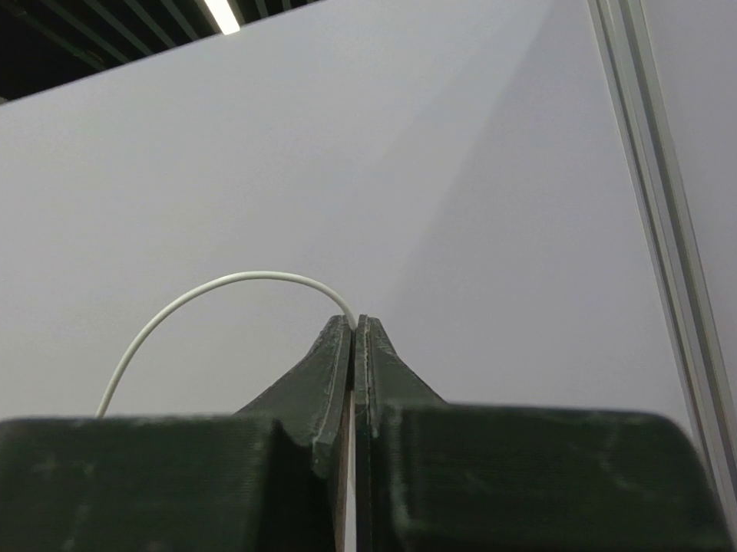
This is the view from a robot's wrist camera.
[request] From where this photo was taken, how far away is the wall at (212, 138)? [centimeters] Return JSON.
[reply] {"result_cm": 45}
[request] Length of the straight line joining pixel (332, 251) and the wall at (212, 138)? [centimeters] Return JSON.
[reply] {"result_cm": 15}
[request] So is pixel (589, 273) further from the camera than 100 cm, would you say? Return JSON.
[reply] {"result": false}
